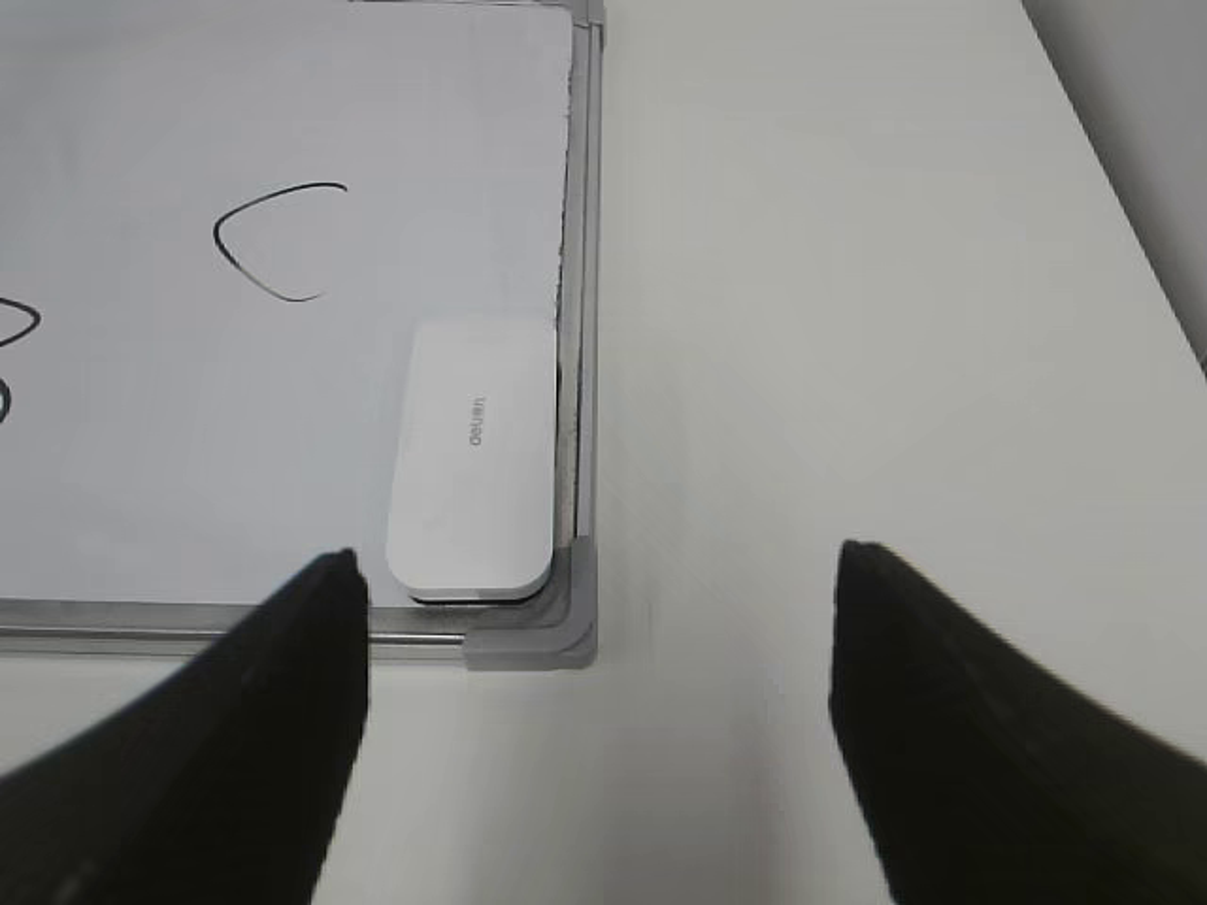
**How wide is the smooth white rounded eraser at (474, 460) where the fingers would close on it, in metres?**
About 0.066 metres.

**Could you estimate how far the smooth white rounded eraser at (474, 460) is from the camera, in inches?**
About 15.5 inches.

